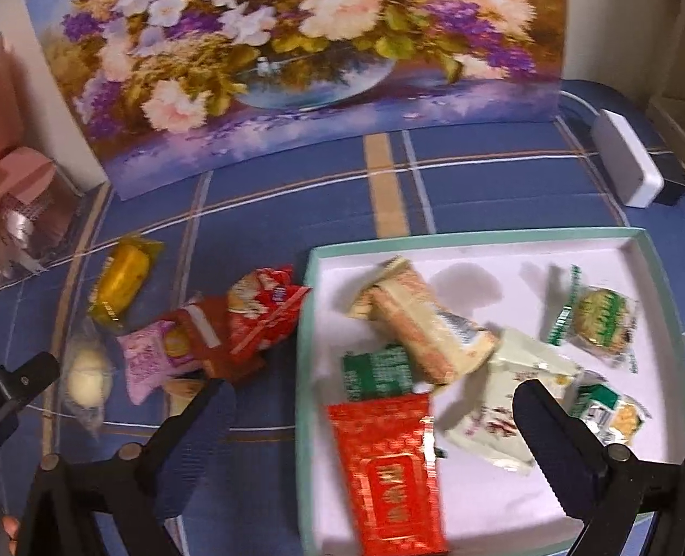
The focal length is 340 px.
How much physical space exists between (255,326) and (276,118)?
0.23 metres

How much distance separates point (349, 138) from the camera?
354mm

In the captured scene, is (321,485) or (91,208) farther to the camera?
(91,208)

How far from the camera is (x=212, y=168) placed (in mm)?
377

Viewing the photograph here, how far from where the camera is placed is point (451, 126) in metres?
0.34

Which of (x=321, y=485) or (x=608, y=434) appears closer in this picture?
(x=608, y=434)

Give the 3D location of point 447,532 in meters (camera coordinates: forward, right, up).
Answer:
(0.165, 0.065, -0.169)

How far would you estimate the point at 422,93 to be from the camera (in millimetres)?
308

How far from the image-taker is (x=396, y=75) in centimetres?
29.4

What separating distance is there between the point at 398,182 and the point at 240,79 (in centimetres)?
19.9

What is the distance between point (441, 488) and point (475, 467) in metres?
0.03

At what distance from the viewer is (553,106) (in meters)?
0.30

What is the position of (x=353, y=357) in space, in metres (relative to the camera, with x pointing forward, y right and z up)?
(0.210, 0.007, -0.051)

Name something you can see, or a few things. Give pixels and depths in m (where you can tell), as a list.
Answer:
- tray (658,333)
- long red pack (392,475): 0.168 m
- white pouch (506,404)
- beige pack (419,328): 0.195 m
- round cookie (602,321): 0.186 m
- small green pack (375,372): 0.203 m

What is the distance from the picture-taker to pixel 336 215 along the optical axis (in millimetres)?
304

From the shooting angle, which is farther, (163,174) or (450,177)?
(163,174)

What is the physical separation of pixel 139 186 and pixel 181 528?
408 millimetres

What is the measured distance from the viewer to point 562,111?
32.2 cm
